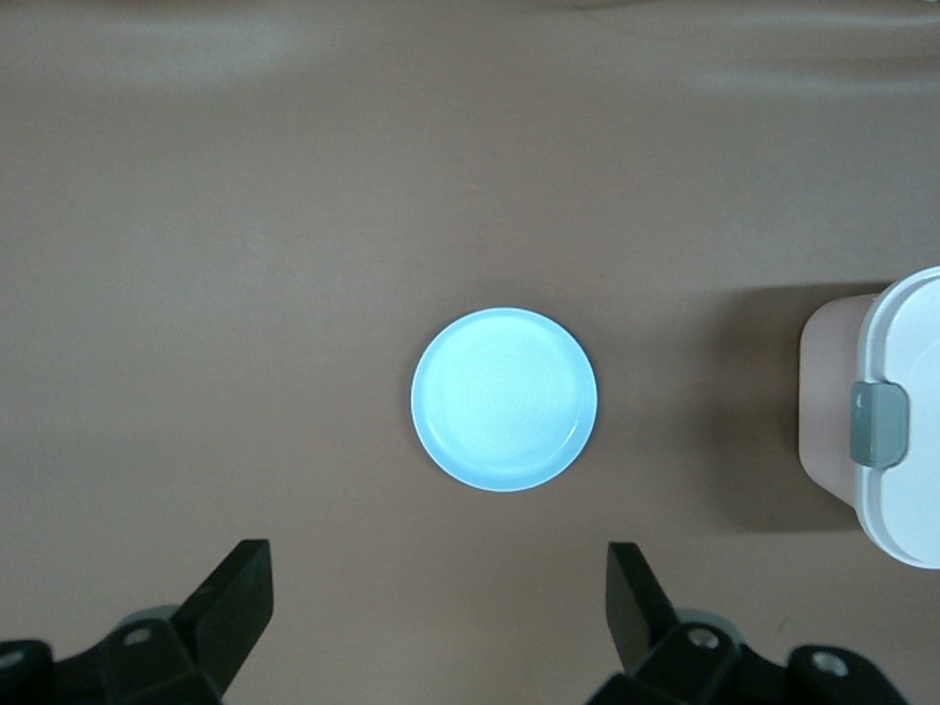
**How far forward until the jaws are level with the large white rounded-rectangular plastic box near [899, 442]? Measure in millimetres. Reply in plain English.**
Looking down the gripper's axis, the fingertips are behind the large white rounded-rectangular plastic box near [899, 442] by 263 millimetres.

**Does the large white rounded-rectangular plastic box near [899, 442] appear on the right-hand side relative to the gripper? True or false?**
True

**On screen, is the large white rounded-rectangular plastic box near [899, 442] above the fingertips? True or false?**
True.

